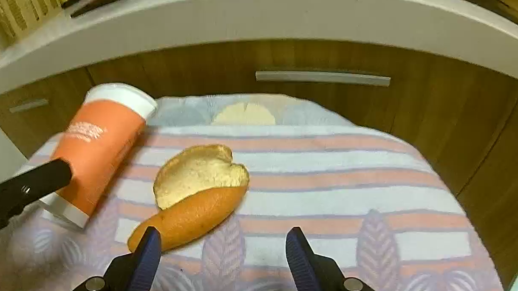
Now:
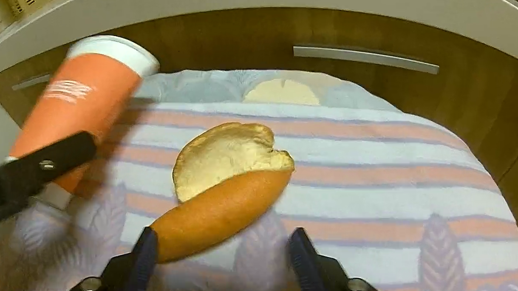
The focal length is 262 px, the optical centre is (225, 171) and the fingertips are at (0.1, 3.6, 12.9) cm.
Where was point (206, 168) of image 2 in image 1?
[179, 180]
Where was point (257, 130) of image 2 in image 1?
[219, 149]
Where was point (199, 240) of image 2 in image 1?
[177, 239]
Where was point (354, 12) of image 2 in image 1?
[312, 40]
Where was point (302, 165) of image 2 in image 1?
[259, 175]
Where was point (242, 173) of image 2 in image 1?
[208, 184]
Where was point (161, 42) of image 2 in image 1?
[144, 71]
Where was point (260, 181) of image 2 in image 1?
[223, 190]
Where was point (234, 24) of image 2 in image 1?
[205, 55]
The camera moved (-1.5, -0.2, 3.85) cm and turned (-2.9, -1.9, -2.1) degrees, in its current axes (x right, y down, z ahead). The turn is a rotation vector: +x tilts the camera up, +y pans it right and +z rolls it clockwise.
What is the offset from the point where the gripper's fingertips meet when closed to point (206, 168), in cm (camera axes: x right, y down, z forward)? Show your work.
Same point in image 1: (179, 180)
Lens distortion: small
With the camera's turn undone = (179, 180) rotated by (2.9, 1.9, 2.1) degrees = (188, 165)
Disparity in x = 188 - 206 = -18 px
Pixels from centre = 188 - 225 = -37 px
Depth = (focal length * move right - pixels from centre * move ahead) / disparity = (262 * (-1.5) - (-37) * 3.85) / (-18) = (-393 - (-142.45)) / (-18) = -250.55 / (-18) = 13.9 cm
Right of the camera = (x - centre x) * depth / focal length = (206 - 225) * 13.9 / 262 = -1.0 cm
Down from the camera = (y - centre y) * depth / focal length = (168 - 171) * 13.9 / 262 = -0.2 cm
Offset = (right, down, depth) - fingertips = (-1.0, -0.2, 13.9) - (0.1, 3.6, 12.9) = (-1.1, -3.8, 1.0) cm
If I closed now, would that point be between the fingertips? no
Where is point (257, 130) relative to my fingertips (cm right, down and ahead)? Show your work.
Same point in image 1: (219, 149)
Lens distortion: small
With the camera's turn undone = (219, 149) rotated by (2.9, 1.9, 2.1) degrees = (229, 136)
Disparity in x = 229 - 257 = -28 px
Pixels from centre = 229 - 225 = 4 px
Depth = (focal length * move right - pixels from centre * move ahead) / disparity = (262 * (-1.5) - 4 * 3.85) / (-28) = (-393 - 15.4) / (-28) = -408.4 / (-28) = 14.6 cm
Right of the camera = (x - centre x) * depth / focal length = (257 - 225) * 14.6 / 262 = 1.8 cm
Down from the camera = (y - centre y) * depth / focal length = (130 - 171) * 14.6 / 262 = -2.3 cm
Offset = (right, down, depth) - fingertips = (1.8, -2.3, 14.6) - (0.1, 3.6, 12.9) = (1.7, -5.9, 1.7) cm
If I closed now, would that point be between the fingertips? no
